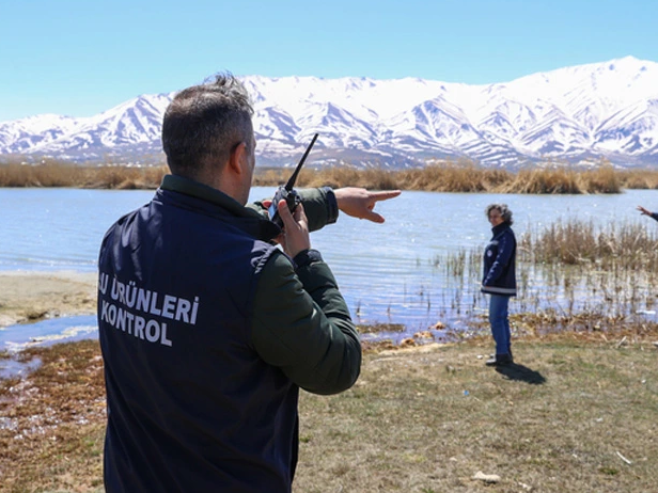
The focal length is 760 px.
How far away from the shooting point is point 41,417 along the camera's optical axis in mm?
7824

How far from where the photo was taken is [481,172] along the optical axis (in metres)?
52.0

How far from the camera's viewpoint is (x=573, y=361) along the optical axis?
366 inches

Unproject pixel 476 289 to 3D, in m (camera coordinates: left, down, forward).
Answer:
(-3.43, 1.00, 17.46)

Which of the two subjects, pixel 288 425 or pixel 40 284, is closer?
pixel 288 425

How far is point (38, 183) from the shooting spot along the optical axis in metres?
68.0

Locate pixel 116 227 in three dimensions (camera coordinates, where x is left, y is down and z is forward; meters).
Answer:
(0.65, -0.06, 2.38)

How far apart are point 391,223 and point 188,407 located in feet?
111

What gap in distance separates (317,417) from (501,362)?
9.81 ft

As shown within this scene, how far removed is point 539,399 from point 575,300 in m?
8.65

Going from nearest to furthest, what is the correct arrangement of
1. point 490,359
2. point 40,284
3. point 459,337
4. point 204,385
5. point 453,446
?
point 204,385 < point 453,446 < point 490,359 < point 459,337 < point 40,284

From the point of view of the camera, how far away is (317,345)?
2063 millimetres

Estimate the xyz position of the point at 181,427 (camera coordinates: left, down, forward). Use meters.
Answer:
(0.41, 0.51, 2.14)

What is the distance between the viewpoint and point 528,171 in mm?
45747

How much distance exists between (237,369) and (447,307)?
13581mm

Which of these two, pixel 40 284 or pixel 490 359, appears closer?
pixel 490 359

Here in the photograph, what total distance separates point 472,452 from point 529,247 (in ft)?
54.5

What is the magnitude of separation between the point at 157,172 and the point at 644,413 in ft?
203

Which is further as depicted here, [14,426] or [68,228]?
[68,228]

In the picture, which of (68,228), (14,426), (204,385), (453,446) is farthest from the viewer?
(68,228)

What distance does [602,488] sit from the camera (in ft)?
17.4

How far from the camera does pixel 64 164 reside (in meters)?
71.6

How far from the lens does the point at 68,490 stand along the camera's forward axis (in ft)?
18.7
